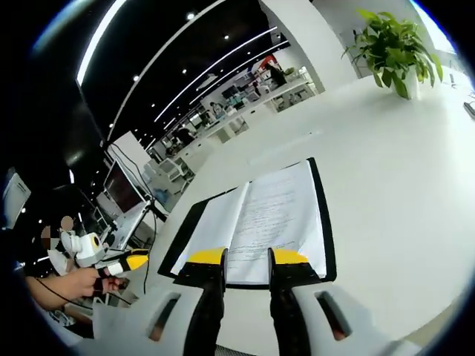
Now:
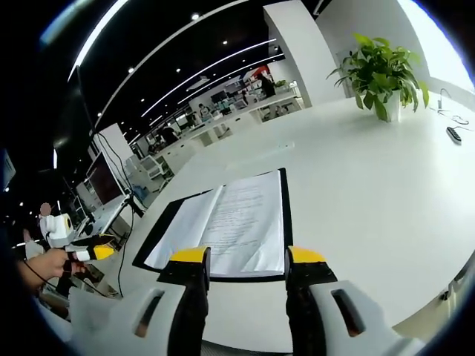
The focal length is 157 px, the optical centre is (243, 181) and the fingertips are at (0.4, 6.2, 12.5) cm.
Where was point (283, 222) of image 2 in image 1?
[320, 218]
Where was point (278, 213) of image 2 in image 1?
[314, 209]
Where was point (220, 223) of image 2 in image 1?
[251, 224]
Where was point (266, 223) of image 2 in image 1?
[302, 221]
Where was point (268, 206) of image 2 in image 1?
[301, 202]
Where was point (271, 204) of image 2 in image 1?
[304, 199]
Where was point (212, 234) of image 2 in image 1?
[243, 237]
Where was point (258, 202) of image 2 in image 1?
[290, 198]
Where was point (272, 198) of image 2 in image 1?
[304, 192]
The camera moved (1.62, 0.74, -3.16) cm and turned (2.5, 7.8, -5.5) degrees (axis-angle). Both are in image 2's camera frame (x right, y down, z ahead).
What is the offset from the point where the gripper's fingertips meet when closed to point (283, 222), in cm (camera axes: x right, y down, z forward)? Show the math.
Same point in image 1: (320, 218)
Lens distortion: too large to triangulate
Depth ≈ 28.5 cm
Right of the camera ≈ 7.5 cm
Down from the camera ≈ 7.8 cm
From the fingertips = (right, down, depth) - fingertips = (7.5, 7.8, 28.5) - (0.4, 6.2, 12.5) = (7.1, 1.6, 16.0) cm
If I closed now, would that point be between the fingertips? no
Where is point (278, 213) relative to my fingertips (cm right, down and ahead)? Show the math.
Same point in image 1: (314, 209)
Lens distortion: too large to triangulate
Depth ≈ 29.9 cm
Right of the camera ≈ 6.9 cm
Down from the camera ≈ 6.5 cm
From the fingertips = (right, down, depth) - fingertips = (6.9, 6.5, 29.9) - (0.4, 6.2, 12.5) = (6.5, 0.3, 17.4) cm
If I closed now, would that point be between the fingertips? no
